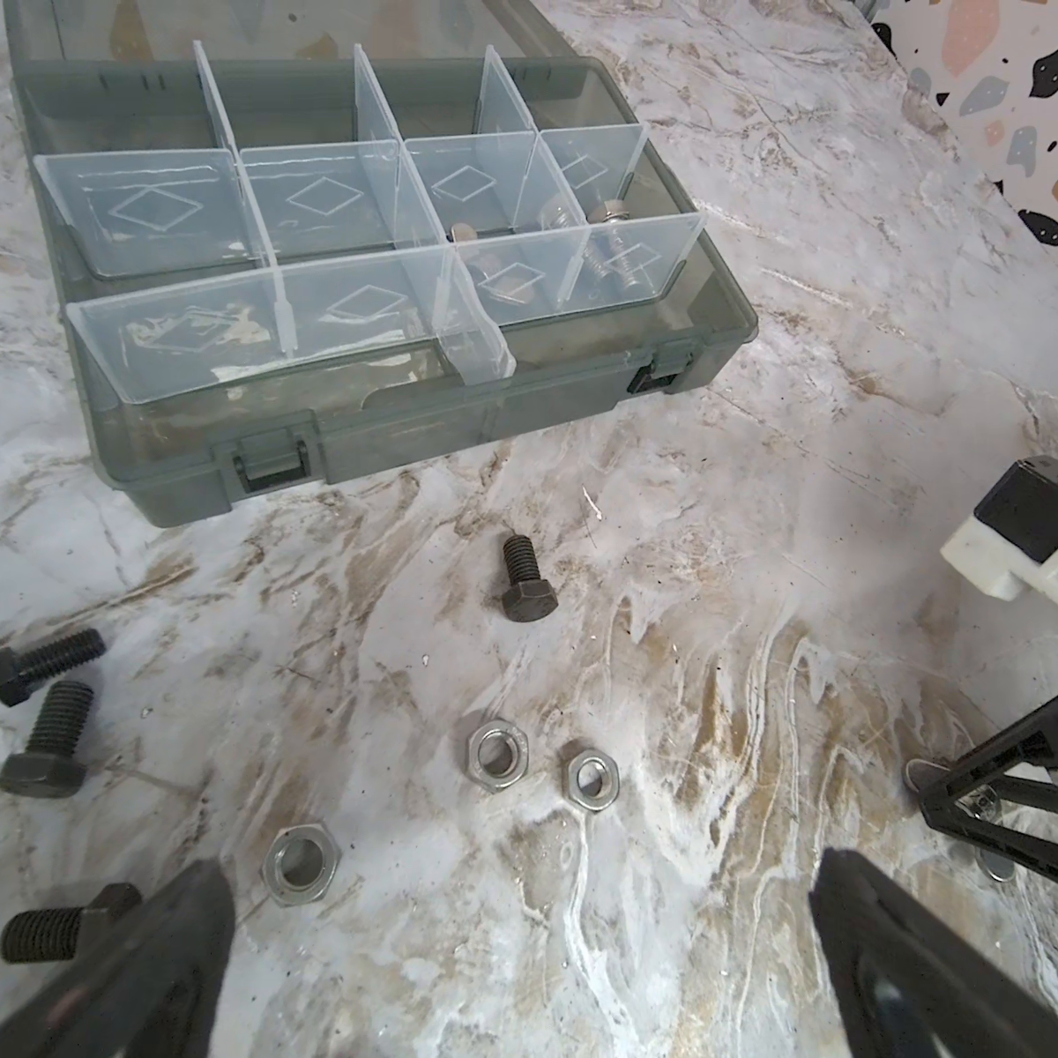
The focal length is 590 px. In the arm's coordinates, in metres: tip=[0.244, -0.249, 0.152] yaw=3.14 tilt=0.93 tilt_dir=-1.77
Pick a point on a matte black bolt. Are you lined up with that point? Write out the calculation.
Matte black bolt: pixel (18, 674)
Where the gripper would land if lowered vertically: (431, 863)
Error right in the picture ≈ -0.143 m
Error up in the picture ≈ 0.055 m
Picture right, in the arm's axes = (cos(yaw), sin(yaw)) = (cos(3.14), sin(3.14)) = (-1.000, 0.002)
Picture up, in the arm's axes = (-sin(yaw), cos(yaw)) = (-0.002, -1.000)
Move = error right × picture right + error up × picture up = -0.143 × (-1.000, 0.002) + 0.055 × (-0.002, -1.000) = (0.143, -0.055) m
New position = tip + move = (0.244, -0.249) + (0.143, -0.055) = (0.387, -0.304) m
Distance to move = √(0.143² + (-0.055)²) = 0.153 m
Lined up (within 0.02 m)? 0.153 ≥ 0.02, so no
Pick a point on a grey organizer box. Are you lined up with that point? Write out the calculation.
Grey organizer box: pixel (305, 332)
Where the gripper would land if lowered vertically: (431, 863)
Error right in the picture ≈ -0.071 m
Error up in the picture ≈ 0.201 m
Picture right, in the arm's axes = (cos(yaw), sin(yaw)) = (cos(3.14), sin(3.14)) = (-1.000, 0.002)
Picture up, in the arm's axes = (-sin(yaw), cos(yaw)) = (-0.002, -1.000)
Move = error right × picture right + error up × picture up = -0.071 × (-1.000, 0.002) + 0.201 × (-0.002, -1.000) = (0.071, -0.201) m
New position = tip + move = (0.244, -0.249) + (0.071, -0.201) = (0.315, -0.450) m
Distance to move = √(0.071² + (-0.201)²) = 0.213 m
Lined up (within 0.02 m)? 0.213 ≥ 0.02, so no
